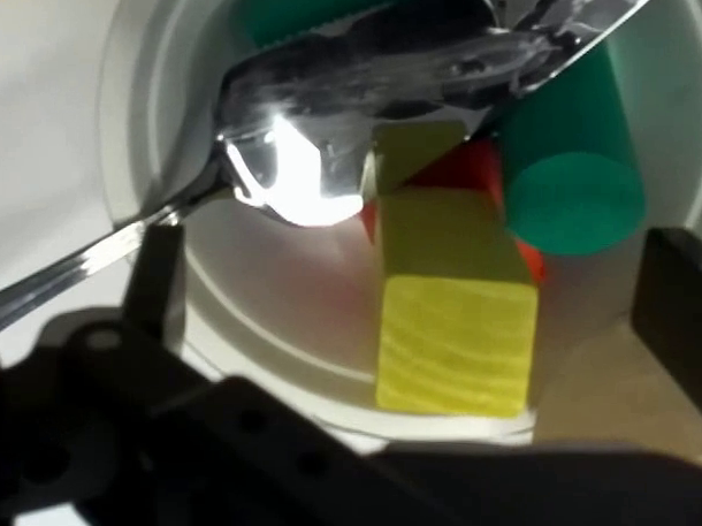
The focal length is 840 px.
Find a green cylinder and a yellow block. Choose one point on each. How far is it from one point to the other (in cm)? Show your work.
Green cylinder: pixel (571, 175), depth ≈ 17.9 cm
Yellow block: pixel (458, 304), depth ≈ 16.1 cm
Difference in the image plane ≈ 3.7 cm
Depth difference = 17.9 - 16.1 = 1.8 cm
Straight-line distance = √(difference in the image plane² + depth difference²) = √(3.7² + 1.8²) = 4.1 cm
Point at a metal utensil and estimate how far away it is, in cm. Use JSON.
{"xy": [439, 56], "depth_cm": 19.4}
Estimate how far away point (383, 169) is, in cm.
20.4
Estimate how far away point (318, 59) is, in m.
0.20
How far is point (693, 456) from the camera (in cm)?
17.9
